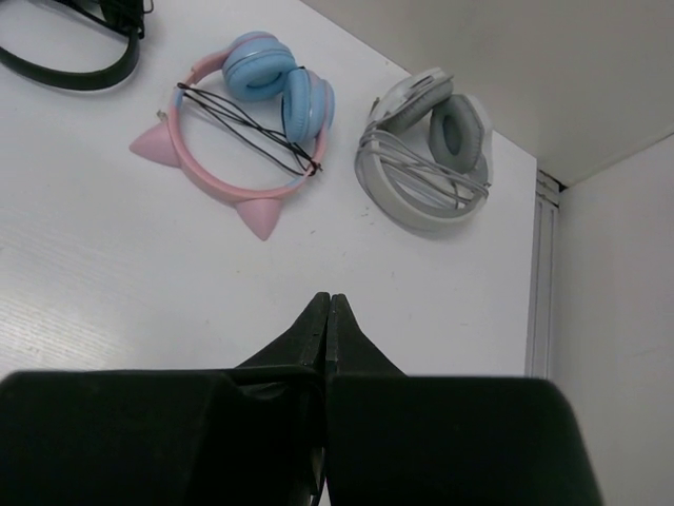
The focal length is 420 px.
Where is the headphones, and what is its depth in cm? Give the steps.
Pixel: (427, 194)
Edges: (376, 100), (481, 206)
Apparent size = sqrt((481 - 376)**2 + (206 - 100)**2) = 149 px
Real size ~ 19.9 cm
Depth = focal length * real size / apparent size = 420 * 19.9 / 149 = 56.1 cm
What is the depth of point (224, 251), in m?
0.439
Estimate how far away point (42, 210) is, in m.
0.376
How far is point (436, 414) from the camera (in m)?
0.031
